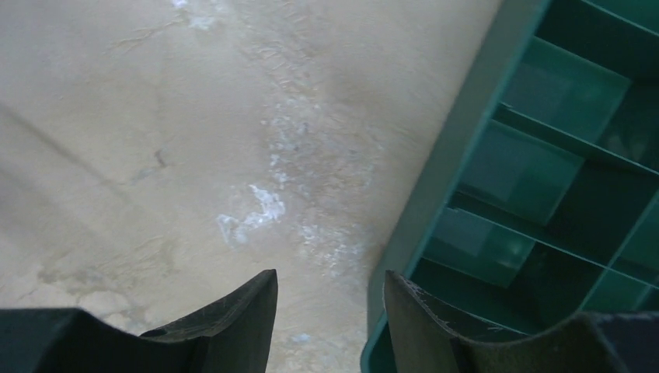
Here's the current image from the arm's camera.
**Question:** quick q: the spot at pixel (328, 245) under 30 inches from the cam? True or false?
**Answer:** true

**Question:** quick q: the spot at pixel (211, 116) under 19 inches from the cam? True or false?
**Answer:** true

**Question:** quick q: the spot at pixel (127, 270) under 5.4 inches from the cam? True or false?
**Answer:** false

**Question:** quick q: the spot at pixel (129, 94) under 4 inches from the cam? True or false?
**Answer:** false

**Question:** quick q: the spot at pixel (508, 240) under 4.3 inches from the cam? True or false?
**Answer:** false

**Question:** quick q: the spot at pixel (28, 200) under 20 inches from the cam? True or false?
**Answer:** true

